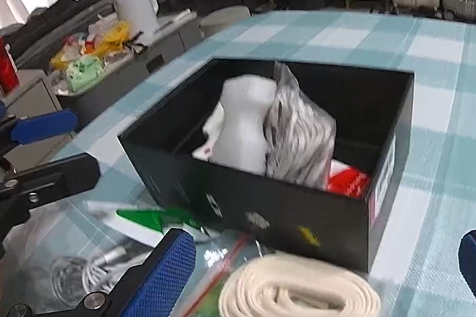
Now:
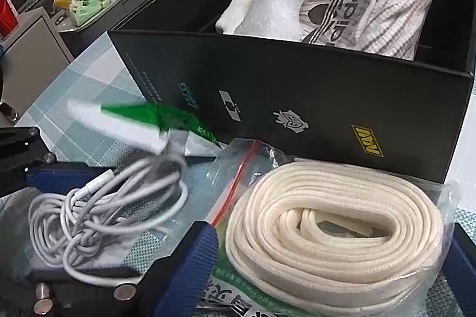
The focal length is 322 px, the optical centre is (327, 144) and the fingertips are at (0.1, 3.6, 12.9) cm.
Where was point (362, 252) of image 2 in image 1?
out of view
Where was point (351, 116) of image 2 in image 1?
[298, 222]
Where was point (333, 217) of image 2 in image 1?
[301, 295]
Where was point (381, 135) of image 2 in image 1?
[319, 234]
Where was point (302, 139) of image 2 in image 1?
[266, 232]
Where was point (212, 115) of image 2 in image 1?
[200, 208]
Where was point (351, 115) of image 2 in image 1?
[298, 221]
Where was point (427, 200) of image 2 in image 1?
[366, 285]
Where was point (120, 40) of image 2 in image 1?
[126, 145]
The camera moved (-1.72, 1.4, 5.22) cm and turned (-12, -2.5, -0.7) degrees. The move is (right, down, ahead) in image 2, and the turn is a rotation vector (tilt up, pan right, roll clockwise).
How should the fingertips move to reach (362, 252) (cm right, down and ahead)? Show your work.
Match in image 1: out of view, so can't triangulate
Estimated depth ≈ 9.9 cm
Right of the camera ≈ 1.1 cm
Down from the camera ≈ 3.5 cm
Offset = (right, down, depth) − fingertips = (1.1, 3.5, 9.9) − (0.1, 3.6, 12.9) = (1.0, -0.1, -3.0) cm
Is that point where the fingertips would close? maybe
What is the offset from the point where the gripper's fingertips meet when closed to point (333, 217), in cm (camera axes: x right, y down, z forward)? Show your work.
Match in image 1: (301, 295)
Lens distortion: too large to triangulate
Estimated depth ≈ 11.5 cm
Right of the camera = (x − centre x) × depth ÷ focal length = (333 − 327) × 11.5 ÷ 322 = 0.2 cm
Down from the camera = (y − centre y) × depth ÷ focal length = (217 − 144) × 11.5 ÷ 322 = 2.6 cm
Offset = (right, down, depth) − fingertips = (0.2, 2.6, 11.5) − (0.1, 3.6, 12.9) = (0.1, -1.0, -1.4) cm
Is that point where the fingertips would close? maybe
